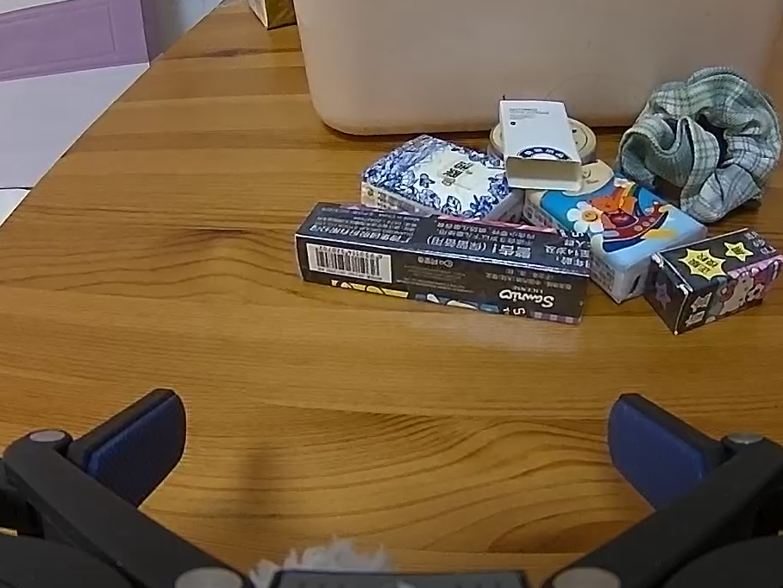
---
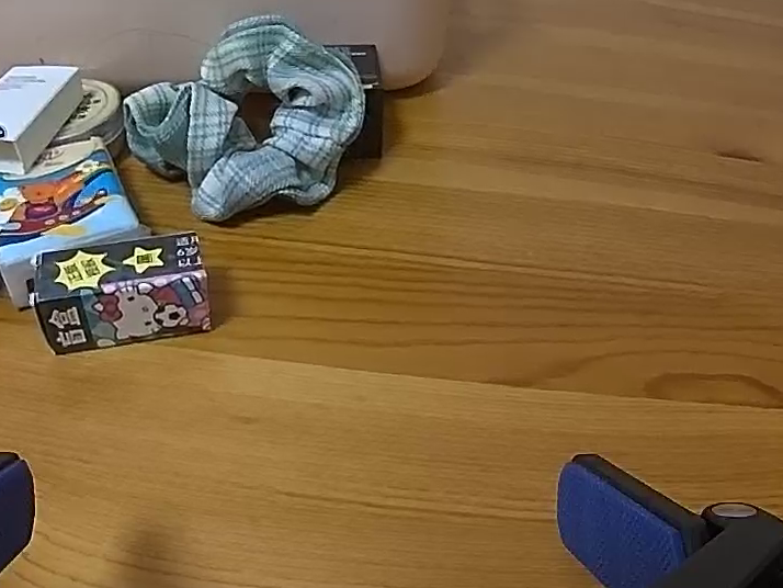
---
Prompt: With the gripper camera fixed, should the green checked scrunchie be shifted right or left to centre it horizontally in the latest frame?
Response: right

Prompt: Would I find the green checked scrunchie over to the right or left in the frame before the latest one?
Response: right

